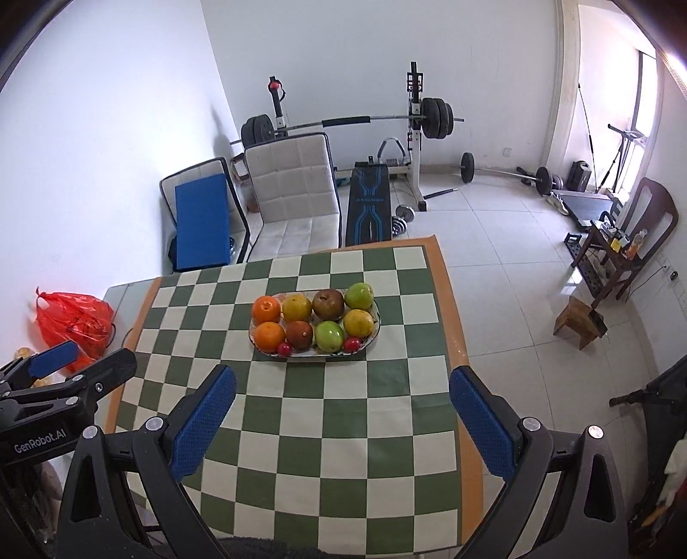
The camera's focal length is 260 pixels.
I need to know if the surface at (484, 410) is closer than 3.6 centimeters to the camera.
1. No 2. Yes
1. No

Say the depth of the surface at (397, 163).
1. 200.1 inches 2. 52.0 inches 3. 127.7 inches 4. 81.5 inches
4. 81.5 inches

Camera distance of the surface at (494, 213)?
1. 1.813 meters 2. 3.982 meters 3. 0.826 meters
1. 1.813 meters

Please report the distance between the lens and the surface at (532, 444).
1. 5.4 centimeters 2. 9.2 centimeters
1. 5.4 centimeters

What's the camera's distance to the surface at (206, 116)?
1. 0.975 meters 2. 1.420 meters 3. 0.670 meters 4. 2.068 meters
2. 1.420 meters

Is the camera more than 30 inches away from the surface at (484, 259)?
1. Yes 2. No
1. Yes

